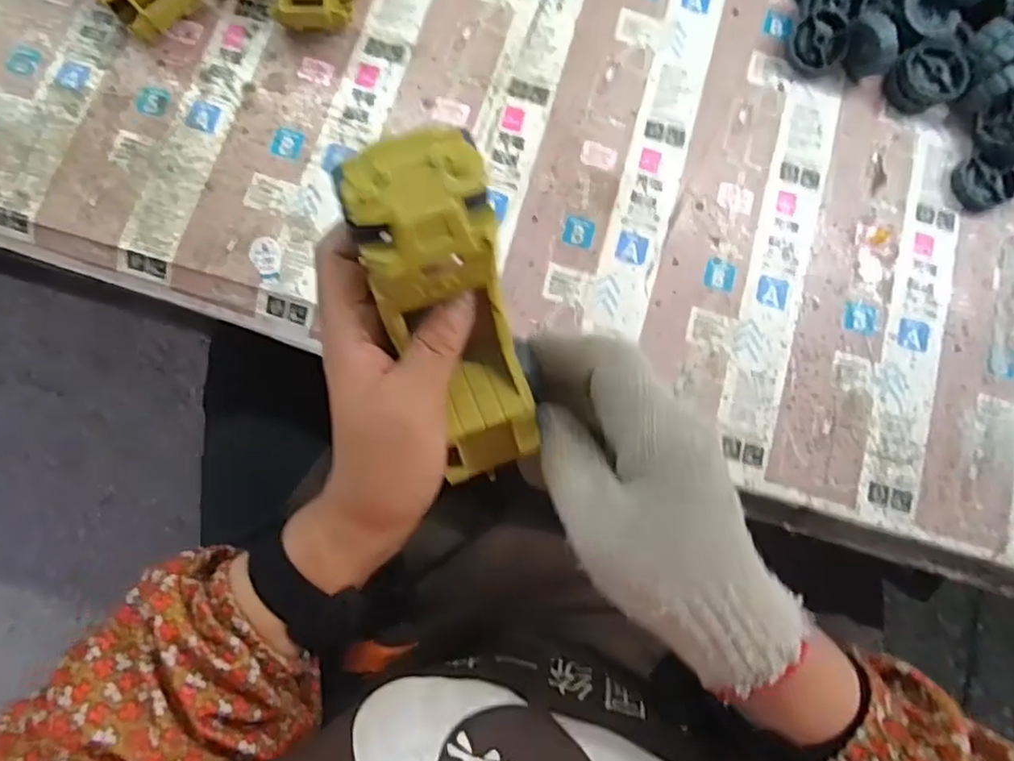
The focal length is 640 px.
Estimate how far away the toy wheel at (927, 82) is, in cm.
42.5
